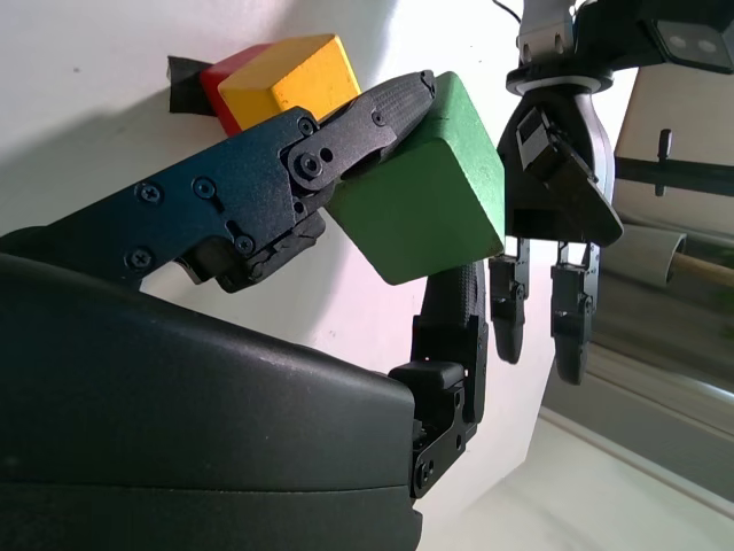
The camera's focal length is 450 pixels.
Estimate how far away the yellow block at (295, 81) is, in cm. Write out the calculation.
Real size ~ 6.0 cm
Edges: (228, 108), (347, 61)
Apparent size = sqrt((347 - 228)**2 + (108 - 61)**2) = 128 px
Distance from the camera = focal length * real size / apparent size = 450 * 6.0 / 128 = 21.1 cm
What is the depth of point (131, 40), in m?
0.23
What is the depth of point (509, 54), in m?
0.43
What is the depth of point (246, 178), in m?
0.08
